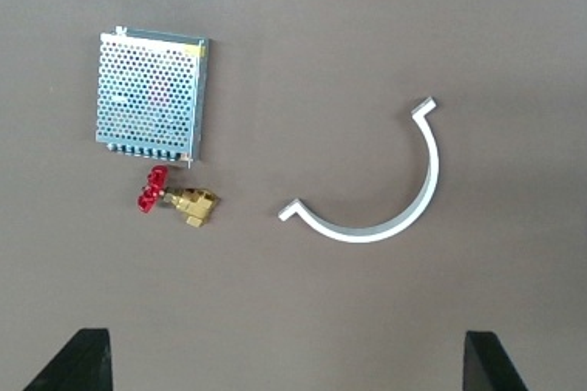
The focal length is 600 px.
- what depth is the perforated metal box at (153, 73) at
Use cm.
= 58.9
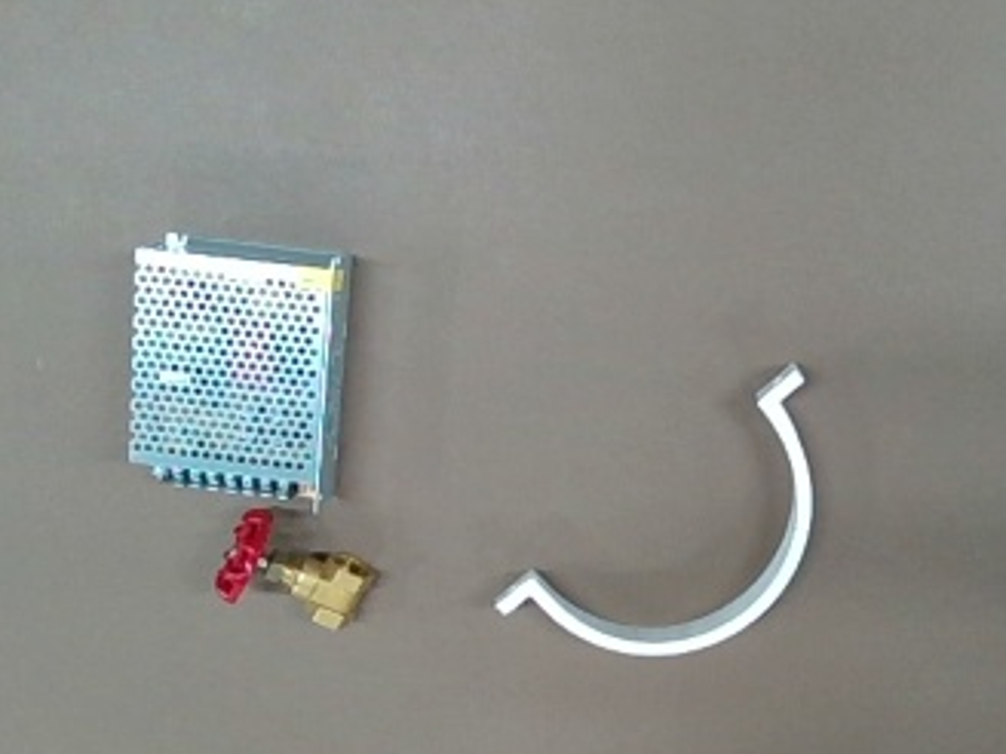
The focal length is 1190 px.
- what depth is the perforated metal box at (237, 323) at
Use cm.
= 58.7
